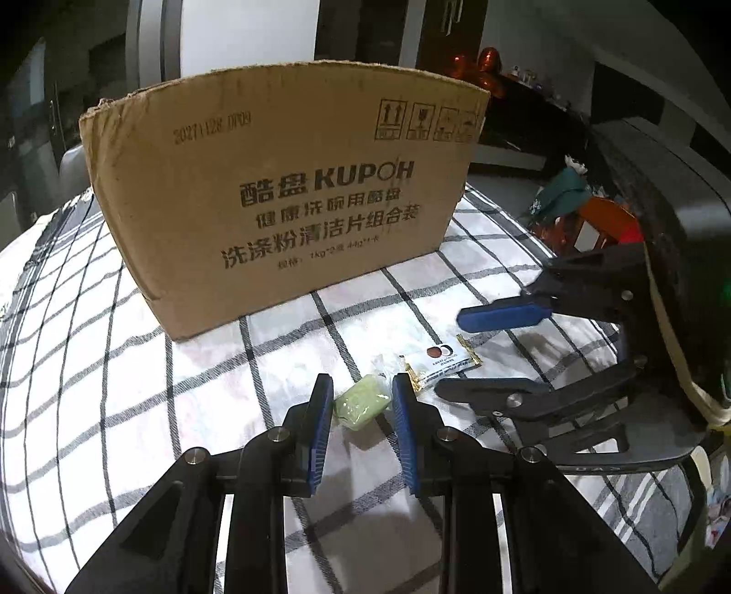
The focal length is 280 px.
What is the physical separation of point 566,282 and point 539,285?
1.7 centimetres

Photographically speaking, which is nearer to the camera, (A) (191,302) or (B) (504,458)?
(B) (504,458)

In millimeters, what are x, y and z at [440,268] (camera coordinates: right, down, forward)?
(68, -37, 235)

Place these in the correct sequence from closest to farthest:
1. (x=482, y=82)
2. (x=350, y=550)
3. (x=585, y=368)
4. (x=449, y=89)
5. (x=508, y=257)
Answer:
(x=350, y=550), (x=449, y=89), (x=585, y=368), (x=508, y=257), (x=482, y=82)

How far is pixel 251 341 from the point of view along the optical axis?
16.9 centimetres

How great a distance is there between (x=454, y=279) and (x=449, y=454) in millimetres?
180

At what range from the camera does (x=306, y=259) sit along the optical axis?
6.75 inches

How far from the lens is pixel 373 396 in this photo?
0.117m

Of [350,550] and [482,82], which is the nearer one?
[350,550]

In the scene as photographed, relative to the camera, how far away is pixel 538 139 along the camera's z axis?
2.357 metres

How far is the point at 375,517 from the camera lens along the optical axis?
0.111 m

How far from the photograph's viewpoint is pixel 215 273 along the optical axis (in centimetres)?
13.9

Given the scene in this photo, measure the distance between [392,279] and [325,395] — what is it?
0.438ft

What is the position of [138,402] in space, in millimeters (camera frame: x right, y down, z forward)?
(-141, 58, 128)

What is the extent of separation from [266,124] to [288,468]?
0.420 ft

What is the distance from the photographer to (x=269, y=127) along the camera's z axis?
96 millimetres

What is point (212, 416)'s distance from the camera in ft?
0.441

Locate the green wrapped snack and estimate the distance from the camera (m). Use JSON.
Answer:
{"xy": [363, 402], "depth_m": 0.115}
